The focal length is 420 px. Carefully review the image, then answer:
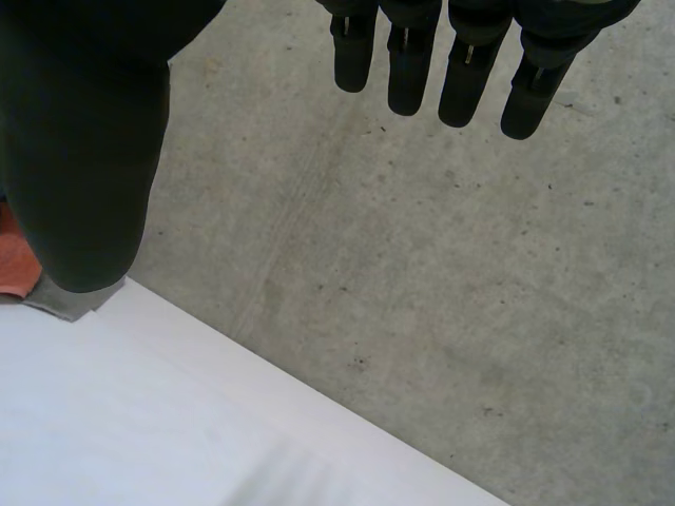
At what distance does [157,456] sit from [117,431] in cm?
4.4

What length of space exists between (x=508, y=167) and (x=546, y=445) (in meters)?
0.412

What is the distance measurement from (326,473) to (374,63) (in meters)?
0.594

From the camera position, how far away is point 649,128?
57.9cm

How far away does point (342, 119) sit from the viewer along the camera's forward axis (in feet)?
2.228

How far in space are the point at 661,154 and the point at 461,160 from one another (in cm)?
27.0

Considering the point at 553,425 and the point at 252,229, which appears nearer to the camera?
the point at 553,425

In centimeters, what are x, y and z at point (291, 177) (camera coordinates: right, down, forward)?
(-7.1, -12.0, 69.6)

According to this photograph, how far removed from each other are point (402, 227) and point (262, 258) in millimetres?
239

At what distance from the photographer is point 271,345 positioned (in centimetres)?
69.6

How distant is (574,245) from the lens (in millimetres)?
597

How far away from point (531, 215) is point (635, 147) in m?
0.169

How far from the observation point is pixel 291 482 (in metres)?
0.418

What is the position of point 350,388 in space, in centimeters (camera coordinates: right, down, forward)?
(2.7, 22.2, 66.4)

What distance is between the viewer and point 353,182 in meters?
0.672

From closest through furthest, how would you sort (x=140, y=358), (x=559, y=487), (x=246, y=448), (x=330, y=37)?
(x=246, y=448) < (x=140, y=358) < (x=559, y=487) < (x=330, y=37)

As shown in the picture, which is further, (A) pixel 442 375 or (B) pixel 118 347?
(A) pixel 442 375

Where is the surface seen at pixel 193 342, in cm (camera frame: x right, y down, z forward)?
(-21.1, 13.9, 62.4)

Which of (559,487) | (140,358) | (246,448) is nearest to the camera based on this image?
(246,448)

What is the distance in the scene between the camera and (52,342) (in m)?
0.449

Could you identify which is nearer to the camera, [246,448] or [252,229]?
[246,448]

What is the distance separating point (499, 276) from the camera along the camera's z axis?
24.35 inches

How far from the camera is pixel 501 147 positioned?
623 millimetres
